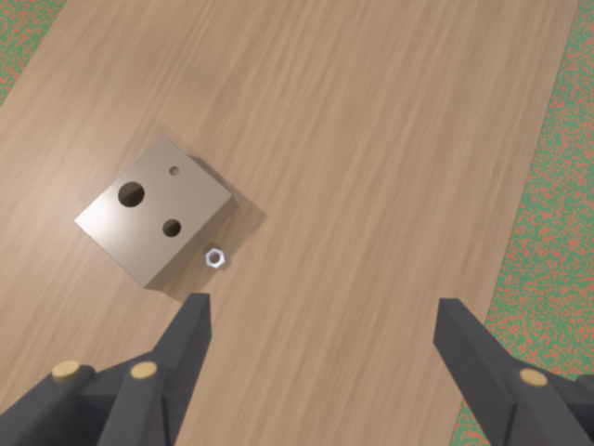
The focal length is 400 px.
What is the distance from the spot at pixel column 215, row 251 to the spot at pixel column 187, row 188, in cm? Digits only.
5.2

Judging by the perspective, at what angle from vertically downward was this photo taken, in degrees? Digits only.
13

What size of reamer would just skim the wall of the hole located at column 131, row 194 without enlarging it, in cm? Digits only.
1.9

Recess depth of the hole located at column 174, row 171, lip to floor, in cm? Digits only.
0.3

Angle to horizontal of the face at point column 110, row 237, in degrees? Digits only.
0

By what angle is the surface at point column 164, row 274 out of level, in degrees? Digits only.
90

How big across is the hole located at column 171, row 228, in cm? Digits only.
1.3

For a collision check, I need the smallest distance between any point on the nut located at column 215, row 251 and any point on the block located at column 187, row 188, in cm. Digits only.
0.8

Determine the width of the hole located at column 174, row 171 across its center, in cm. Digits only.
0.7

